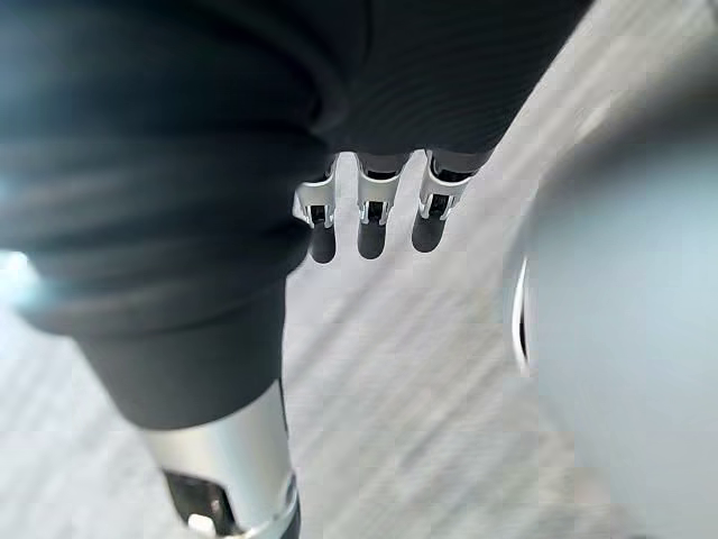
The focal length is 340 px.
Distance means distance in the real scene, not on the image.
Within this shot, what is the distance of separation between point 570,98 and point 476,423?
57.7 centimetres

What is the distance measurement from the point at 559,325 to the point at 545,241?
0.188 feet

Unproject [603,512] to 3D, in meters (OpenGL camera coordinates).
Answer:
(0.360, -0.326, -0.480)

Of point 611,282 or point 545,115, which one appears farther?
point 545,115

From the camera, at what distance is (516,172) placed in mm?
597

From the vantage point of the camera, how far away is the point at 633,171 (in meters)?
0.111

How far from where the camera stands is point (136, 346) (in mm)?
52

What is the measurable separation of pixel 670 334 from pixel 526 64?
12.2cm

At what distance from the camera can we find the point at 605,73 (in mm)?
562

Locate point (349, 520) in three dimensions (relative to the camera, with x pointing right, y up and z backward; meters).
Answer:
(-0.003, -0.438, -0.631)

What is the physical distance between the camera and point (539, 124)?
0.593 metres

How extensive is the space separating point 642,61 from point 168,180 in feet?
2.582

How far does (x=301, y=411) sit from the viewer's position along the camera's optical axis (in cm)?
70.8

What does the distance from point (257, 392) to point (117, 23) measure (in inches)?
2.19

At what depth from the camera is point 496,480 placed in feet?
1.777

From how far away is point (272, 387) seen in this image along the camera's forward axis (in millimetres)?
65

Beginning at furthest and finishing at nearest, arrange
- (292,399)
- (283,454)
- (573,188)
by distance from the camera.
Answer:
(292,399)
(573,188)
(283,454)

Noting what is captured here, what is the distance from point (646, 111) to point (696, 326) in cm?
8.0

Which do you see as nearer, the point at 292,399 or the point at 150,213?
the point at 150,213

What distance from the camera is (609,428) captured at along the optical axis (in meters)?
0.159

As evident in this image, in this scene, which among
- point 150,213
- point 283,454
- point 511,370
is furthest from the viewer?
point 511,370

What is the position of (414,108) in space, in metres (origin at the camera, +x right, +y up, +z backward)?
(0.014, 0.038, -0.073)

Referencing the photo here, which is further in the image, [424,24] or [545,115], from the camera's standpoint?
[545,115]
